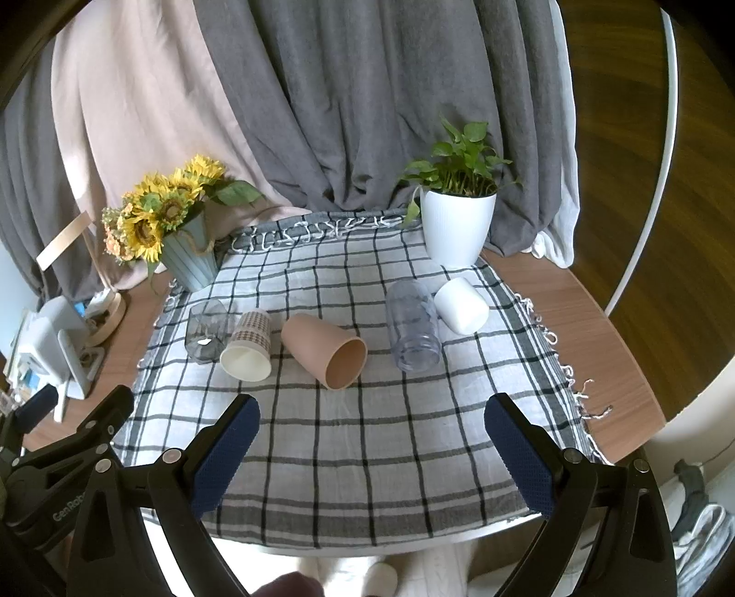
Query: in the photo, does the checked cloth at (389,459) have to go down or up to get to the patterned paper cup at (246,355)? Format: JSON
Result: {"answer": "up"}
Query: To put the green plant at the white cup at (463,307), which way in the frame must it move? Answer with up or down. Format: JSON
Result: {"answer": "down"}
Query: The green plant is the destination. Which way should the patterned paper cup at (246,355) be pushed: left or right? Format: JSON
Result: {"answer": "right"}
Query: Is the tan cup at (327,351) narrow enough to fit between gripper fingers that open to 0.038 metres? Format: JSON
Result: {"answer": false}
